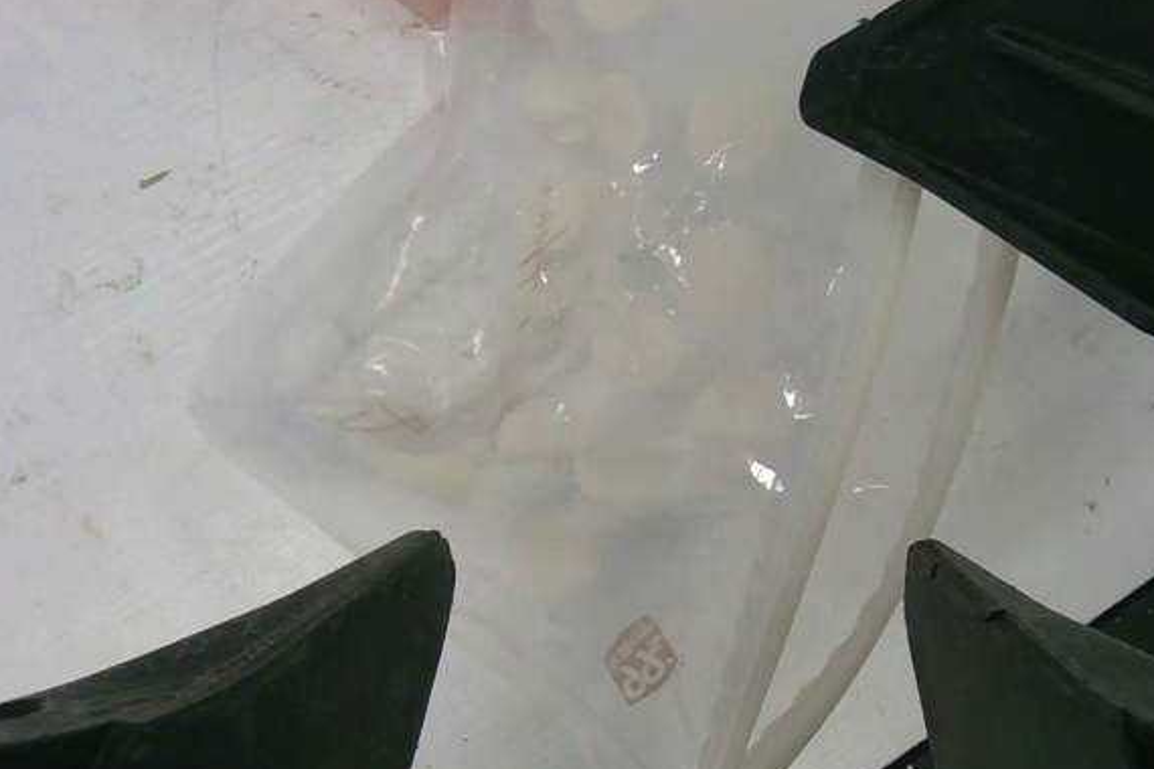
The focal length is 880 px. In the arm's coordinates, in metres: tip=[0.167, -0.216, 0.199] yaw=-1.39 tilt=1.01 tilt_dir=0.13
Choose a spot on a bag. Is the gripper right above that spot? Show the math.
Bag: pixel (547, 361)
Where the gripper would land: (651, 555)
Gap right in the picture ~ -0.042 m
Gap up in the picture ~ 0.075 m
Picture right, in the arm's axes = (cos(yaw), sin(yaw)) = (cos(-1.39), sin(-1.39)) = (0.180, -0.984)
Picture up, in the arm's axes = (-sin(yaw), cos(yaw)) = (0.984, 0.180)
Move = gap right * picture right + gap up * picture up = -0.042 * (0.180, -0.984) + 0.075 * (0.984, 0.180) = (0.066, 0.055) m
New position = tip + move = (0.167, -0.216) + (0.066, 0.055) = (0.233, -0.161) m
Length of the move = sqrt(0.066**2 + 0.055**2) = 0.086 m
Lined up (within 0.02 m)? 0.086 >= 0.02, so no
